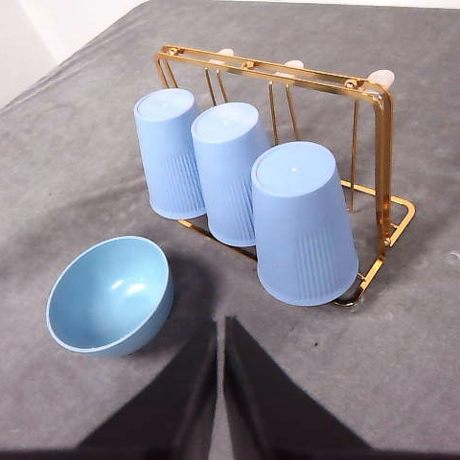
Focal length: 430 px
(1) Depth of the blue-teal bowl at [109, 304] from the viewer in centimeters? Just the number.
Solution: 43.6
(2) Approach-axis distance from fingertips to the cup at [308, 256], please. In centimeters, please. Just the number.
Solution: 16.7
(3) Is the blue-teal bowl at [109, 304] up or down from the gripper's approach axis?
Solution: down
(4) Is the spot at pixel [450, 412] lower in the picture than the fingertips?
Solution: yes
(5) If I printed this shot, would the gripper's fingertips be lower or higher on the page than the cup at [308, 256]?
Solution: lower
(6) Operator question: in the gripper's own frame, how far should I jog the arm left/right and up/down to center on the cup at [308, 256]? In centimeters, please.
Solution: right: 6.1, down: 5.4
